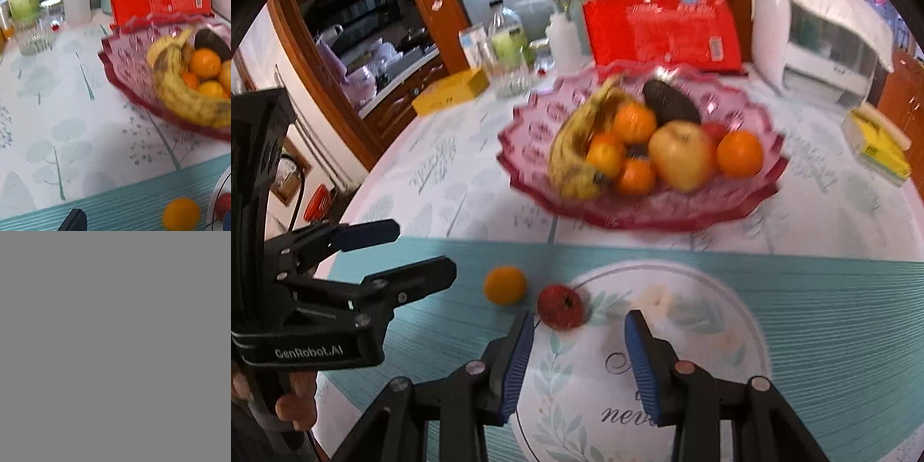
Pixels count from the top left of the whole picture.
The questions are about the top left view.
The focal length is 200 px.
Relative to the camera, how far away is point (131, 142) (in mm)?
231

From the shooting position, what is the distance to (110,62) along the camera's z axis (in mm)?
222

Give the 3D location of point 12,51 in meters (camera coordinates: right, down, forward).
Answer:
(-0.241, -0.158, 0.414)

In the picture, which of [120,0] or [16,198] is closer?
[16,198]

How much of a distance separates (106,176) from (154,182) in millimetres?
51

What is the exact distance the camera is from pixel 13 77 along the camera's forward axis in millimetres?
340

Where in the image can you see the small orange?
[181,215]

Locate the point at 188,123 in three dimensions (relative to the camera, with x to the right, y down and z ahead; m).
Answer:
(0.059, 0.005, 0.158)

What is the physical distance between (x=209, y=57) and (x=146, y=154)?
14.3cm

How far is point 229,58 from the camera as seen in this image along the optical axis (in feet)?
0.84

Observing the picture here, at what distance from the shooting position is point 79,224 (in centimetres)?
9.8

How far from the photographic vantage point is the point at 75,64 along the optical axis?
0.34 metres

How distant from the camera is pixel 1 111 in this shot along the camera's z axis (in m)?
0.29

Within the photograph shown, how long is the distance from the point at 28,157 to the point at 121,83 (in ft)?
0.46

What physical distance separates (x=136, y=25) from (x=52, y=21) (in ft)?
0.89

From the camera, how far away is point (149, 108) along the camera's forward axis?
0.17m

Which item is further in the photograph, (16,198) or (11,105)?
(11,105)

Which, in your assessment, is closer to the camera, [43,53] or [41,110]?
[41,110]
